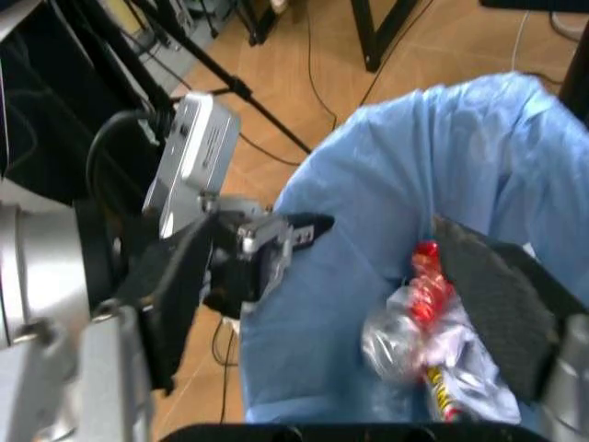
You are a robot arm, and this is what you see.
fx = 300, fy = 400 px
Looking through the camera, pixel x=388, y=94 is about one hundred twenty-five centimetres away.
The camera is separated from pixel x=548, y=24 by one hundred five centimetres.
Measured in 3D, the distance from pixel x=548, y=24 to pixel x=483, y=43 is nineteen centimetres.
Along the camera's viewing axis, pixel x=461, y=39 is one hundred twenty centimetres out.
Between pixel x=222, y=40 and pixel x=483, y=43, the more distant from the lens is pixel x=222, y=40.
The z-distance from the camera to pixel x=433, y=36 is one hundred twenty-eight centimetres.
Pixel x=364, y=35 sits one hundred twenty-four centimetres from the camera.
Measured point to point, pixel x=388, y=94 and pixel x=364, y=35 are twenty-one centimetres apart.
